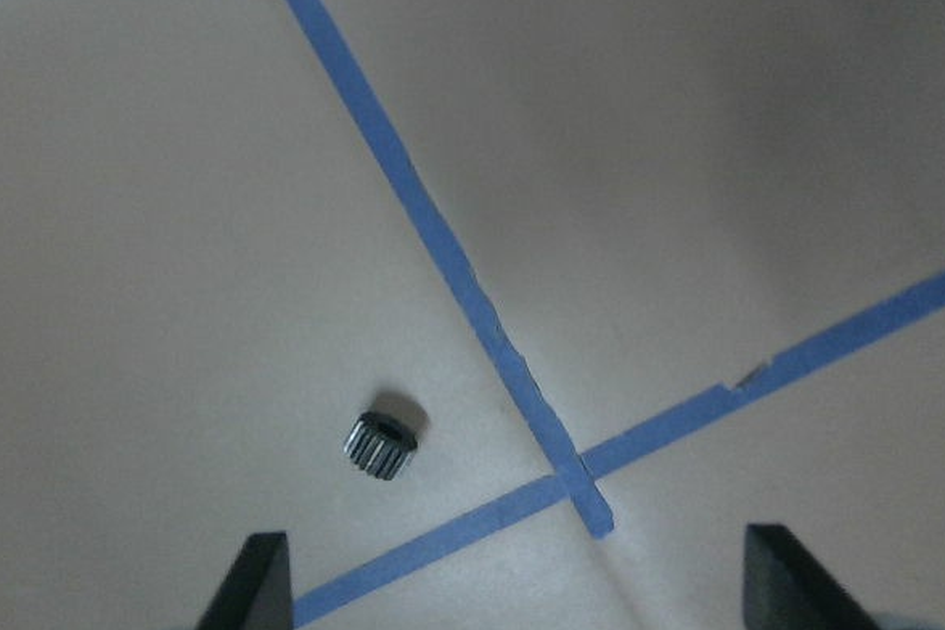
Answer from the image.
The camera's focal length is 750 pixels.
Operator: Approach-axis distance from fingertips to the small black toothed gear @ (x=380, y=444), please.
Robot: 8.6 cm
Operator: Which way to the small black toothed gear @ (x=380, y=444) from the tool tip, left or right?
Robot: Left
